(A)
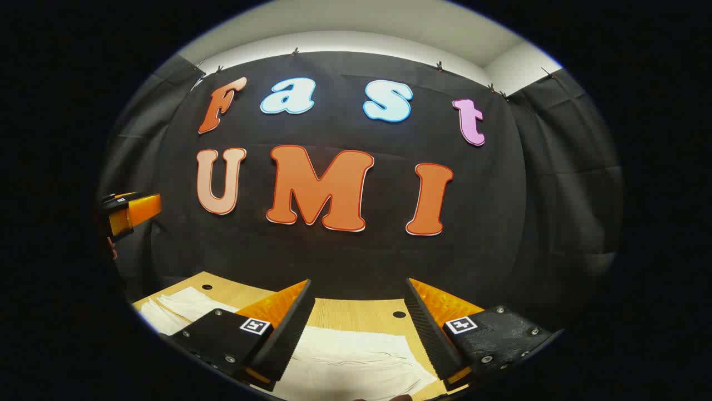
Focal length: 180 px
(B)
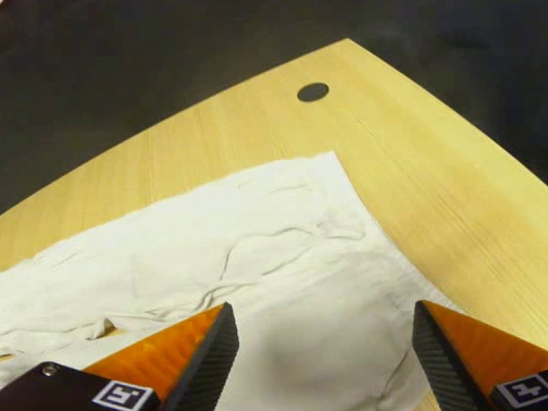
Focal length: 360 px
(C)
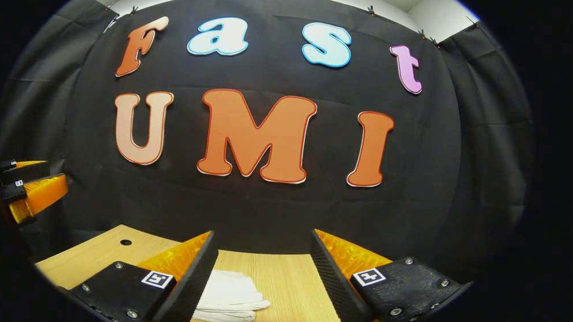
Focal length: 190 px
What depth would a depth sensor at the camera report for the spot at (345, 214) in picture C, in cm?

57.1

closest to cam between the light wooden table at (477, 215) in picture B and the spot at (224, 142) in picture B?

light wooden table at (477, 215) in picture B

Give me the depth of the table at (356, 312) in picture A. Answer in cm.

57.6

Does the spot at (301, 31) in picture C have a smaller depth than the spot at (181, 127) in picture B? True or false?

true

